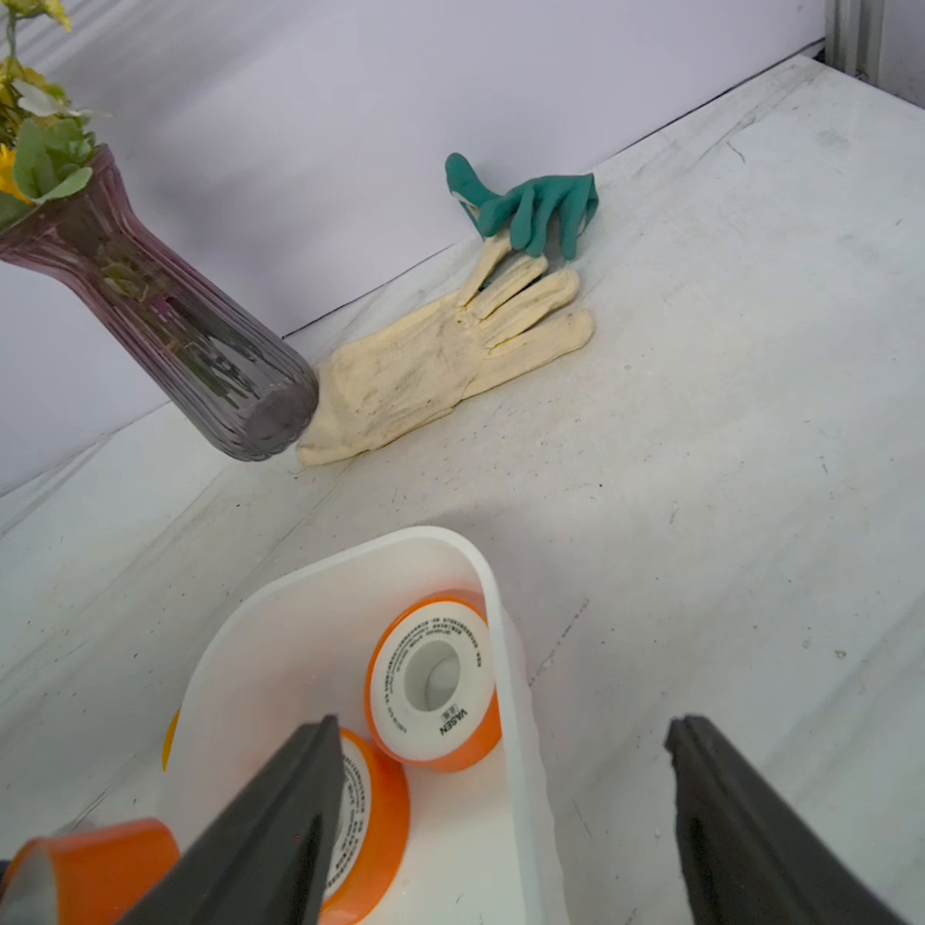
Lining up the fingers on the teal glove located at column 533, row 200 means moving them 2.5 cm right and 7.1 cm up.
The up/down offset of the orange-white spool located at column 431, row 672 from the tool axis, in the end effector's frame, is 11.9 cm down.
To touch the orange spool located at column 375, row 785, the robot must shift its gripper 5.5 cm left, 13.6 cm down and 8.0 cm forward.
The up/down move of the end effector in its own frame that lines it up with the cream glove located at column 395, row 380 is 5.5 cm down.
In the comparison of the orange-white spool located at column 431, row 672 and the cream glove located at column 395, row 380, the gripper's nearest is the orange-white spool.
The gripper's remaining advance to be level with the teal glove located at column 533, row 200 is 38.1 cm.
